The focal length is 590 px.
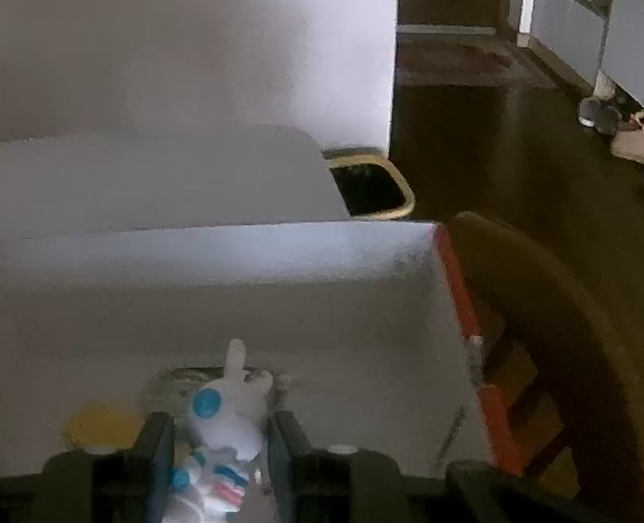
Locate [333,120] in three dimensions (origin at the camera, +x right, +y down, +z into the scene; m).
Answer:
(0.032, -0.341, 1.402)

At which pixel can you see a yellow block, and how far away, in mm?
(100, 425), 308 mm

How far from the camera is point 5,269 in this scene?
0.328 m

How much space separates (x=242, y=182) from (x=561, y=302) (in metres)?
0.308

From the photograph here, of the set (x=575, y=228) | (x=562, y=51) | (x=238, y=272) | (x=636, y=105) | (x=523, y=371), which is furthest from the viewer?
(x=562, y=51)

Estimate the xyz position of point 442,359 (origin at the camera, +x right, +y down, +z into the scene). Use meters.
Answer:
(0.068, 0.054, 0.323)

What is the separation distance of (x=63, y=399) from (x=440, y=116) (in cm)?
208.3

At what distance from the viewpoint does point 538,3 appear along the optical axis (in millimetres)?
2629

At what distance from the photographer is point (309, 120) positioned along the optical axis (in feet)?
4.571

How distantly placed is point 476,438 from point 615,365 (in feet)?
0.510

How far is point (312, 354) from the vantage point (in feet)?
1.292

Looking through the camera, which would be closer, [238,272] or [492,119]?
[238,272]

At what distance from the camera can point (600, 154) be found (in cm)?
209.8

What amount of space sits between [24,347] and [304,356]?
194 millimetres

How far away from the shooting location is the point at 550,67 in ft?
8.682

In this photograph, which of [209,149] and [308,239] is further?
[209,149]

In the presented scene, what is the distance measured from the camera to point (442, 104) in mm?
2303

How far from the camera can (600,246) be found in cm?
170.8

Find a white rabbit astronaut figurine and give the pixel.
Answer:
(215, 460)
